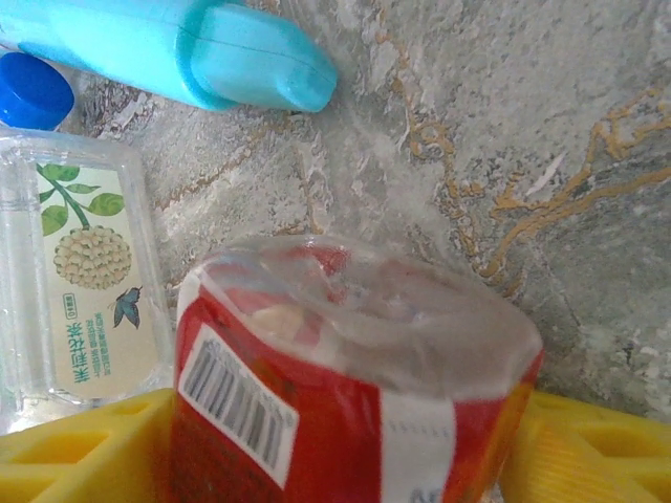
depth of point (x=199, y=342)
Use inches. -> About 2.7 inches.
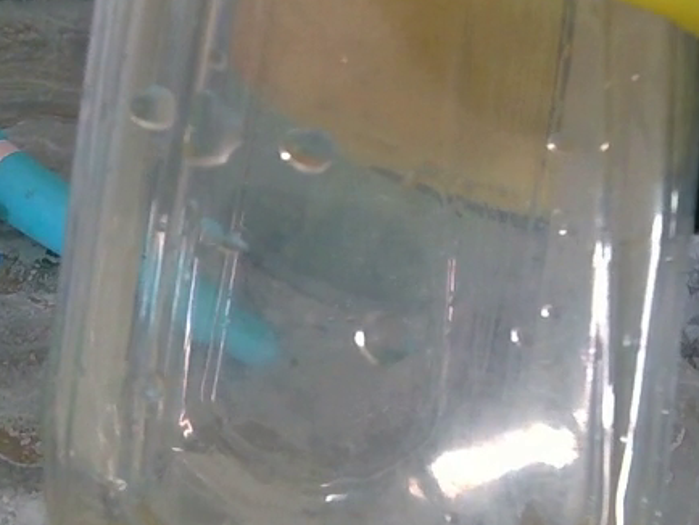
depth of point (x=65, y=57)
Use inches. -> About 17.3 inches.
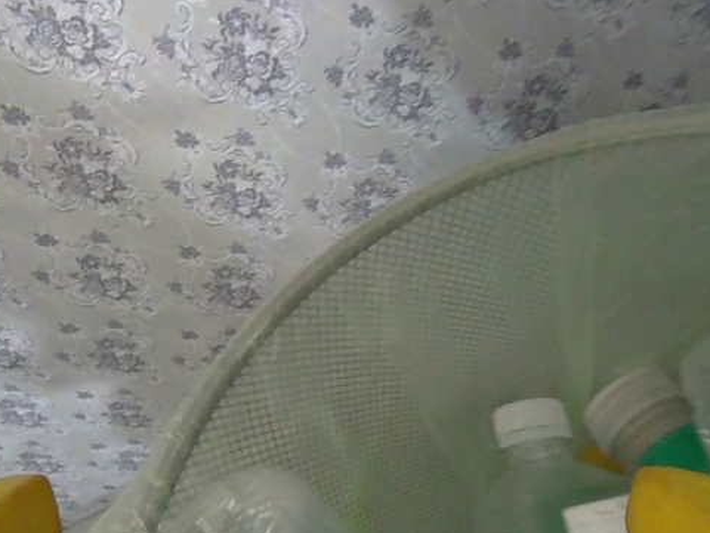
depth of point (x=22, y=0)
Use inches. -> About 10.2 inches.
